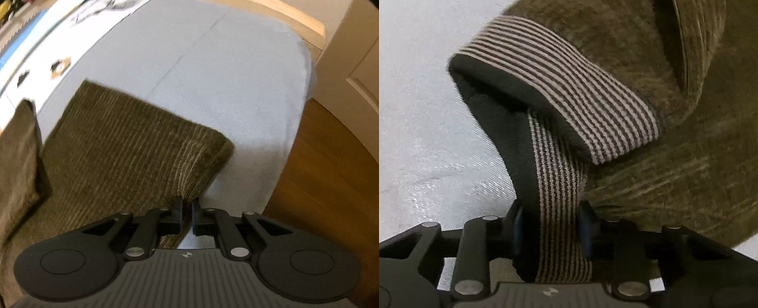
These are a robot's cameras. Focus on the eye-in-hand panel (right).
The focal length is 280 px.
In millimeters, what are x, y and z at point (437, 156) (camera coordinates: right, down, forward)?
(-91, 2, 178)

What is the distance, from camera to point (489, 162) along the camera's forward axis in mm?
180

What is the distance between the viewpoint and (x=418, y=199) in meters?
0.173

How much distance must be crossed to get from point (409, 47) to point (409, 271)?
7.71 inches

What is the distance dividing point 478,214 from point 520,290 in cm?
12.2

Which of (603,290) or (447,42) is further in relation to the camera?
(447,42)

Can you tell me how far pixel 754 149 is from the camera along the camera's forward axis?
17.9cm

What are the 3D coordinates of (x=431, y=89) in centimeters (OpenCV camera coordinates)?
(-10.2, -4.8, 18.6)

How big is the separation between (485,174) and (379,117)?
10.0 cm

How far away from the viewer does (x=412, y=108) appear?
0.599ft

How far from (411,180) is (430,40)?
113 millimetres

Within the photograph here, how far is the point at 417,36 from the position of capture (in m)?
0.192

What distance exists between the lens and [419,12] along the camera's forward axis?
0.196m

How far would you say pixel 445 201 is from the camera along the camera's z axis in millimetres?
174

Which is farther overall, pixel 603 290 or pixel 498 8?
pixel 498 8

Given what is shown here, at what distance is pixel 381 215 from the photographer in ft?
0.552

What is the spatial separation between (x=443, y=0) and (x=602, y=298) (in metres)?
0.248

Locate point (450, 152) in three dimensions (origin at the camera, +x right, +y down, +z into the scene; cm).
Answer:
(-8.1, -0.1, 18.0)

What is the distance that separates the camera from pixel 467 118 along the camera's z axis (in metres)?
0.184
